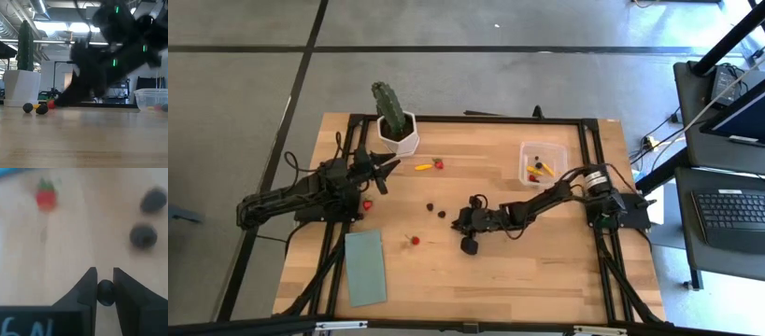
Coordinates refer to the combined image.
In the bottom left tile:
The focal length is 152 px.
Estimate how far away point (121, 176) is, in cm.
22.1
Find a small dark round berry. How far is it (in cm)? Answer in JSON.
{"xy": [105, 291], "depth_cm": 9.3}
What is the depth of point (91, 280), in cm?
8.2
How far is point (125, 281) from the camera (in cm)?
7.9
